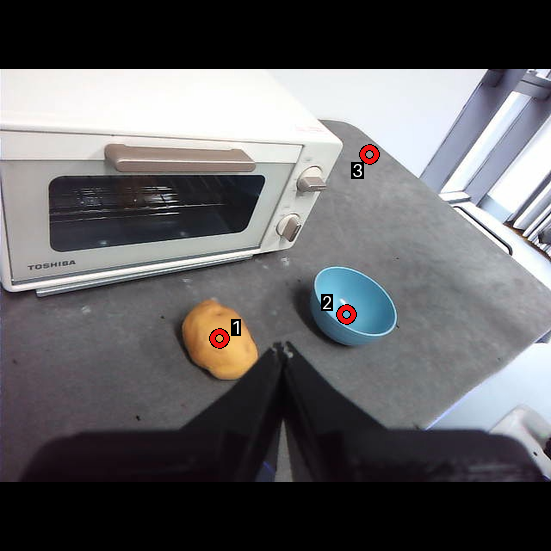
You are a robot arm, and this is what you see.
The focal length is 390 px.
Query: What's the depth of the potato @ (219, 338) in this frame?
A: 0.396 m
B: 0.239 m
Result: A
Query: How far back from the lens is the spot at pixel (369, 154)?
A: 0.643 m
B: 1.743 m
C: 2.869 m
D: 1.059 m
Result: D
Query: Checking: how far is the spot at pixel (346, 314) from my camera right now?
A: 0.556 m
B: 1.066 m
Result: A
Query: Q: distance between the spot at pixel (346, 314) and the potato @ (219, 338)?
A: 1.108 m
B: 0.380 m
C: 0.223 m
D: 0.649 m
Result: C
